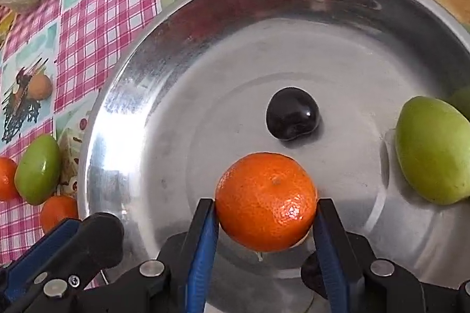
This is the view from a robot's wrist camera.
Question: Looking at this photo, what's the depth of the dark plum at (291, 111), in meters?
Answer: Roughly 0.158 m from the viewpoint.

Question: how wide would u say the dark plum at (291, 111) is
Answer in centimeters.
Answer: 2.7 cm wide.

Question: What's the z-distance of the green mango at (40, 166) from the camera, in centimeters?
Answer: Depth: 19.9 cm.

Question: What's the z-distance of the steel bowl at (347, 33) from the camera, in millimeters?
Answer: Its depth is about 180 mm.

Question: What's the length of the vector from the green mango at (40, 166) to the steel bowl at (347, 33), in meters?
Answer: ~0.233 m

